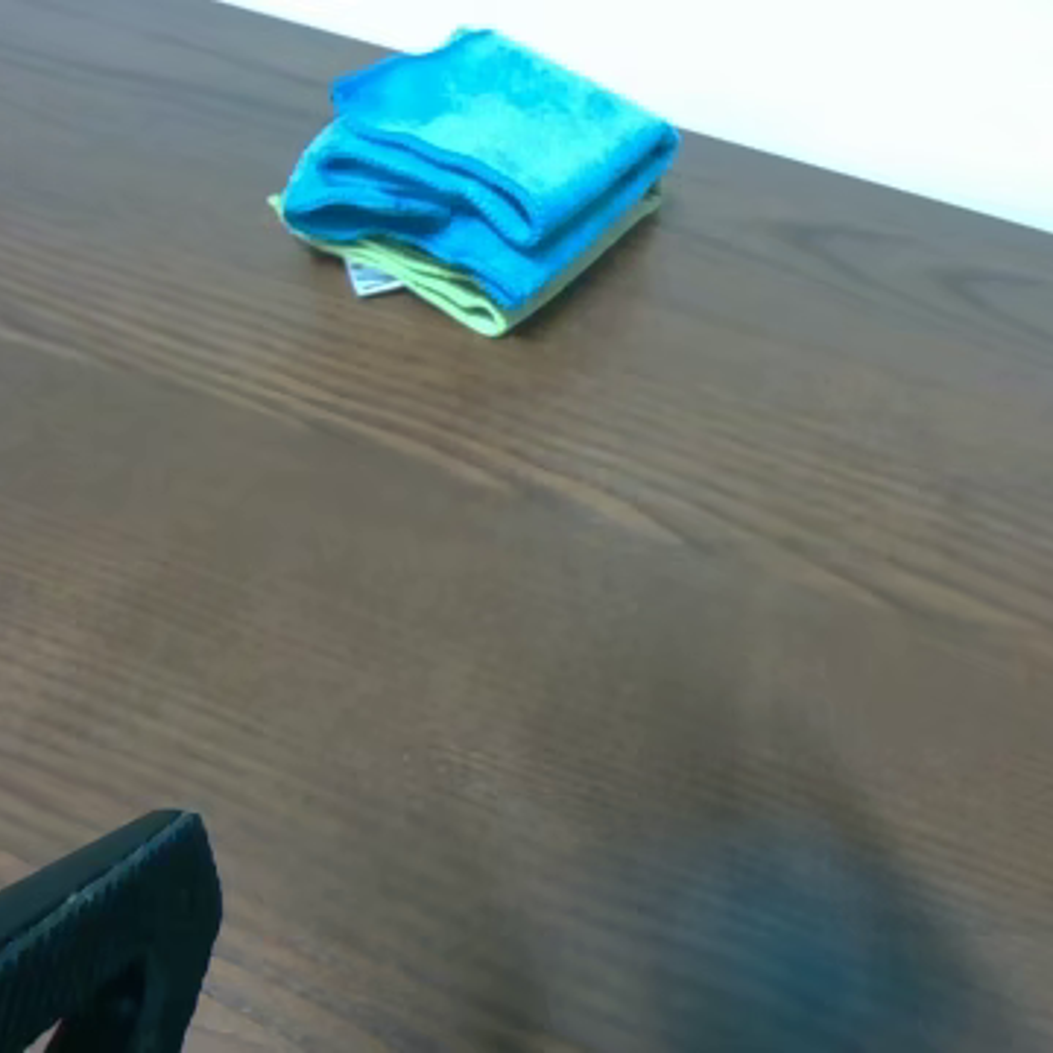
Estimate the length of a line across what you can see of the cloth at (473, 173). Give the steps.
Physical size ≈ 11.4 cm
Endpoints: (335, 104), (599, 236)
Size in pixels = √((599 - 335)² + (236 - 104)²) = 295 px
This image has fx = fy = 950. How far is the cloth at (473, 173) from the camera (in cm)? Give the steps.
Distance = focal length × physical size / size in pixels = 950 × 11.4 / 295 = 36.7 cm
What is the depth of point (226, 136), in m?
0.472
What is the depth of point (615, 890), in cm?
23.4
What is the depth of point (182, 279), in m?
0.380
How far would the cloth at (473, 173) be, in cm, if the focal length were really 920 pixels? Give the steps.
Distance = focal length × physical size / size in pixels = 920 × 11.4 / 295 = 35.6 cm
